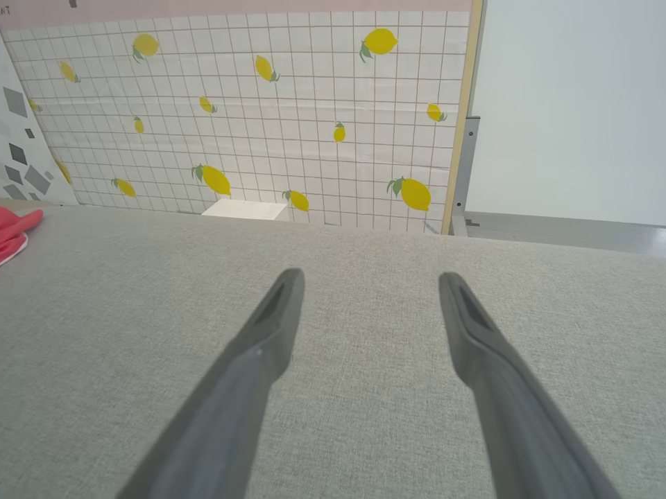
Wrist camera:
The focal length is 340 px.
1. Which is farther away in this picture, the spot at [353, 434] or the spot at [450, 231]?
The spot at [450, 231]
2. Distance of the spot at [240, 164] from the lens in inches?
Around 39.2 inches
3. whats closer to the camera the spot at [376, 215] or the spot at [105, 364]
The spot at [105, 364]
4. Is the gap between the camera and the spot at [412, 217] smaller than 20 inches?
Nope
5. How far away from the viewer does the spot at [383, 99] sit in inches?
Around 31.5 inches
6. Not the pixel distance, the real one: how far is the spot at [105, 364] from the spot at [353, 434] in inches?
Around 7.8 inches
